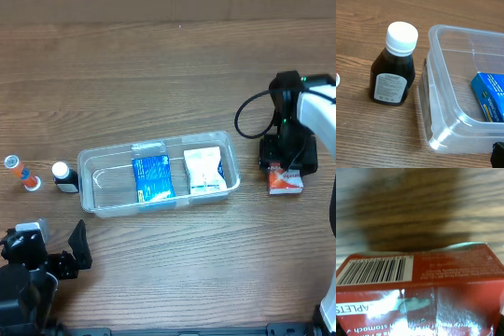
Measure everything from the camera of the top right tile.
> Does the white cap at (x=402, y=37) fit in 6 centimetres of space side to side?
yep
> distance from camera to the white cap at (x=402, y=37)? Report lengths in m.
Looks like 0.159 metres.
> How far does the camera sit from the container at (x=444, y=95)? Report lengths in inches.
Roughly 6.0 inches from the viewpoint.
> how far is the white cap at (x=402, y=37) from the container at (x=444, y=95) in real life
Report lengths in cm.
They're about 6.4 centimetres apart.
